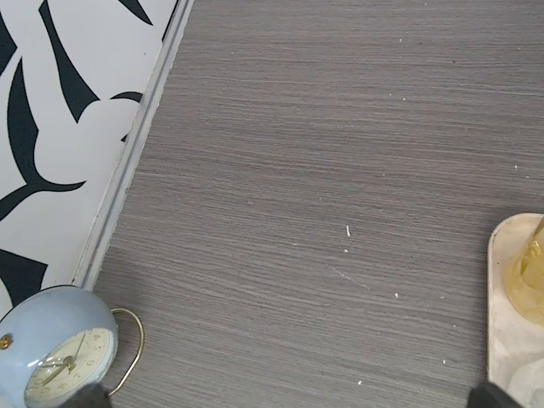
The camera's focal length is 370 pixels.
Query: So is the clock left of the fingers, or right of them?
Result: left
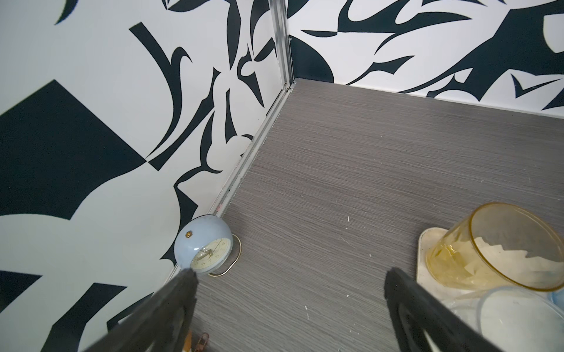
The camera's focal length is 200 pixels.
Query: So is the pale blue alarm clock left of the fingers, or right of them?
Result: left
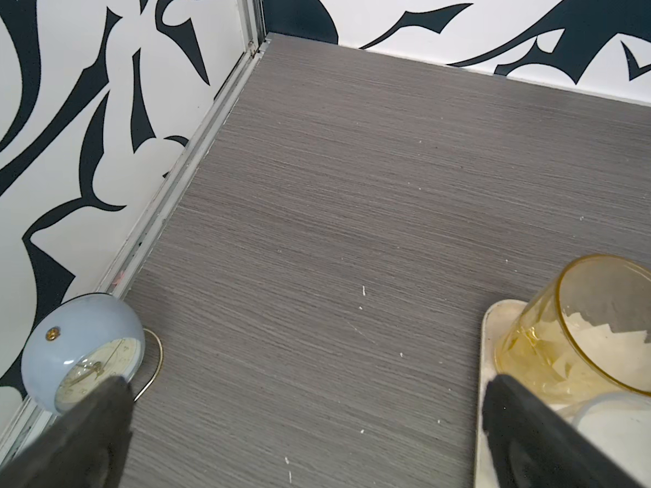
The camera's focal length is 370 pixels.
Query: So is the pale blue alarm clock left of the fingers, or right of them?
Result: left
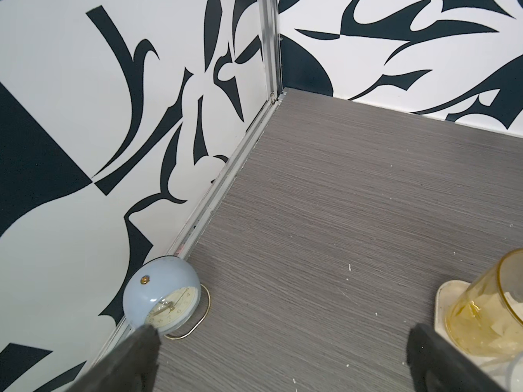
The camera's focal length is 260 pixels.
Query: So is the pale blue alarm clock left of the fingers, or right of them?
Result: left
